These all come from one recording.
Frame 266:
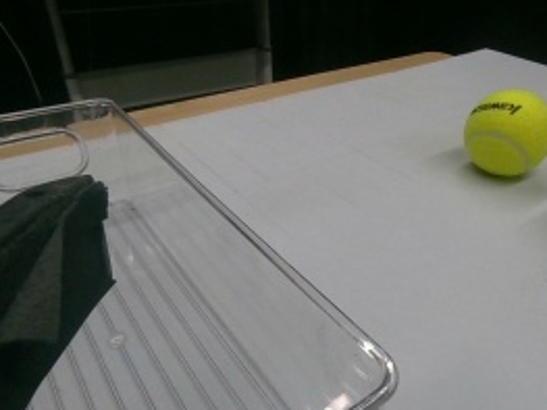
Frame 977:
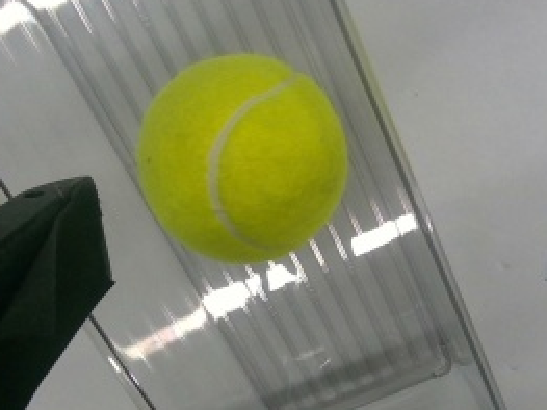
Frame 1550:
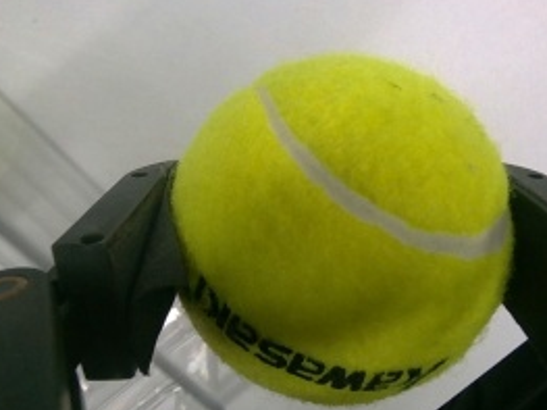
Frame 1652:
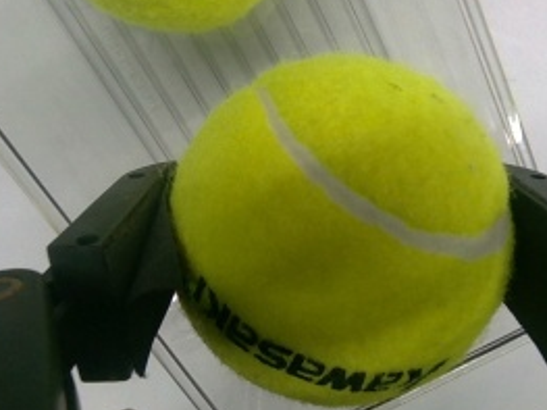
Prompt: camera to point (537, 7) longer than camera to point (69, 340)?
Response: yes

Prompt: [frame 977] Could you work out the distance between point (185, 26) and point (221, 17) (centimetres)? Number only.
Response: 1.4

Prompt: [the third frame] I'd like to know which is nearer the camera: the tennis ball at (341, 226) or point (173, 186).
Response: tennis ball at (341, 226)

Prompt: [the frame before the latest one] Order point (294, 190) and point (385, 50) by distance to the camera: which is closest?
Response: point (294, 190)

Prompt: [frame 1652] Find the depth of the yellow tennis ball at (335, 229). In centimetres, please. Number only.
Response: 7.4

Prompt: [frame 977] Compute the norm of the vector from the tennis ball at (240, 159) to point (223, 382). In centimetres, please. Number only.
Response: 13.4

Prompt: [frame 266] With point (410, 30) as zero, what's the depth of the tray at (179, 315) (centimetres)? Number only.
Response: -114.0

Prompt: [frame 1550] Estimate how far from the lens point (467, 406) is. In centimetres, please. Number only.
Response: 30.4

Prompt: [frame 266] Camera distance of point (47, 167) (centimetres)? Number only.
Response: 30.1

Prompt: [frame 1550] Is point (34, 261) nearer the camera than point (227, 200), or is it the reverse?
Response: point (227, 200)

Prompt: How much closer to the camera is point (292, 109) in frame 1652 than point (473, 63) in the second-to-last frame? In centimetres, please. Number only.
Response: 10.9

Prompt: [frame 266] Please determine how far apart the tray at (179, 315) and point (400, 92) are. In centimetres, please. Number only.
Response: 40.0

